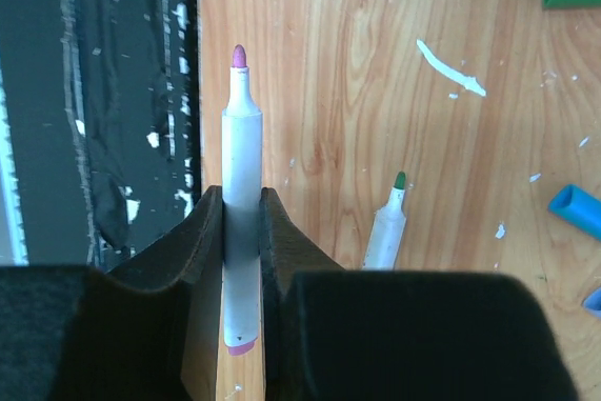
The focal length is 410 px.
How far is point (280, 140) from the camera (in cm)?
19.2
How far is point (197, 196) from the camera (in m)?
0.213
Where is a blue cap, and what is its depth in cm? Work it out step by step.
Location: (574, 205)
Endpoints: (573, 225), (590, 196)
Span in the image = sqrt((590 - 573)^2 + (225 - 196)^2) = 34 px
True span ≈ 1.2 cm
Distance from the camera = focal length * true span / span in the image = 410 * 1.2 / 34 = 14.5 cm
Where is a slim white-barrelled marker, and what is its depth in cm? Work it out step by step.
Location: (241, 116)
Endpoints: (223, 200), (259, 200)
Span in the image = 259 - 223 = 36 px
True span ≈ 1.1 cm
Distance from the camera = focal length * true span / span in the image = 410 * 1.1 / 36 = 12.5 cm
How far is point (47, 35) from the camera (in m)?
0.216
